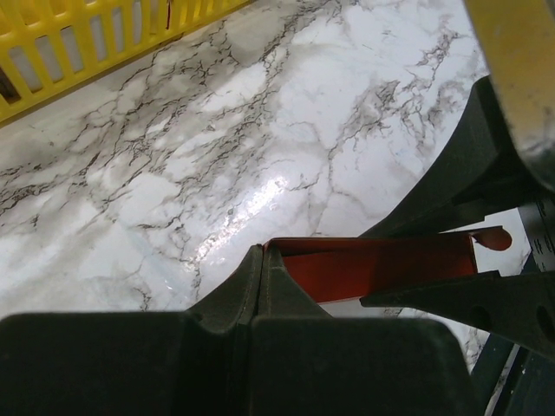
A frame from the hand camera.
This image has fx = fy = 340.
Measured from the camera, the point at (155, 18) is 23.8 cm away.
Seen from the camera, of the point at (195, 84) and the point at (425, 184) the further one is the point at (195, 84).
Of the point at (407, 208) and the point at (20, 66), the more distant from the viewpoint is the point at (20, 66).
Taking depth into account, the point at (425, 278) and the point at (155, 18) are 24.5 cm apart.
